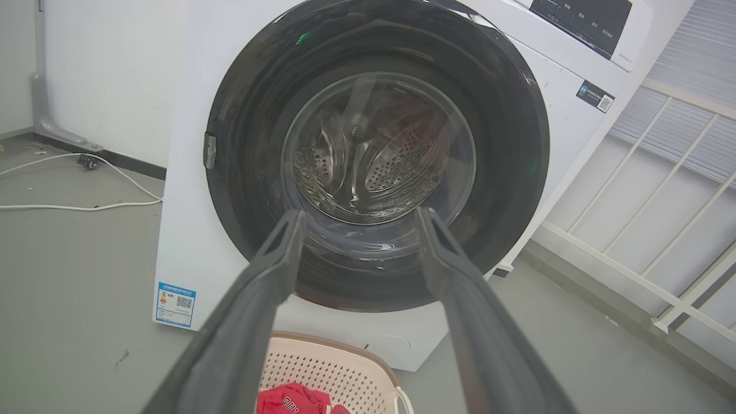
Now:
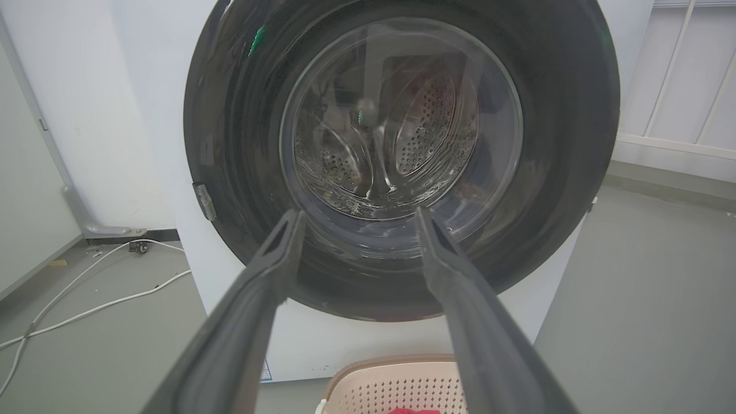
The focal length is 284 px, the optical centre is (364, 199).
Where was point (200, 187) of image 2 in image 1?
[212, 138]
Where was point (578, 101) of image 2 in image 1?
[512, 186]
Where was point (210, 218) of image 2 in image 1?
[207, 166]
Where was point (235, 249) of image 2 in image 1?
[215, 199]
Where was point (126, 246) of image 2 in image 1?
[76, 156]
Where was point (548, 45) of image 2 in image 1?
[505, 141]
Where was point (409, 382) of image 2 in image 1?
[314, 361]
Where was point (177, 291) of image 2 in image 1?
[117, 217]
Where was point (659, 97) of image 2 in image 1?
[589, 206]
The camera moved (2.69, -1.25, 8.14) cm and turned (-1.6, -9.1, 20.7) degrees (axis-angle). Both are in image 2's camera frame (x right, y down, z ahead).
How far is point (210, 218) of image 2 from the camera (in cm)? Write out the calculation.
In image 1: (207, 166)
Lens distortion: small
Without the rotation = (207, 166) rotated by (1.6, 9.1, -20.7) degrees = (258, 207)
Disparity in x = 258 − 210 = 48 px
Pixels from centre = 258 − 364 = -106 px
Depth = (focal length × move right − pixels from centre × move ahead) / disparity = (284 × 2.69 − (-106) × 8.14) / 48 = (763.96 − (-862.84)) / 48 = 1626.8 / 48 = 33.9 cm
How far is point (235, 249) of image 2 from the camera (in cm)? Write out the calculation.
In image 1: (215, 199)
Lens distortion: small
Without the rotation = (215, 199) rotated by (1.6, 9.1, -20.7) degrees = (275, 233)
Disparity in x = 275 − 235 = 40 px
Pixels from centre = 275 − 364 = -89 px
Depth = (focal length × move right − pixels from centre × move ahead) / disparity = (284 × 2.69 − (-89) × 8.14) / 40 = (763.96 − (-724.46)) / 40 = 1488.42 / 40 = 37.2 cm
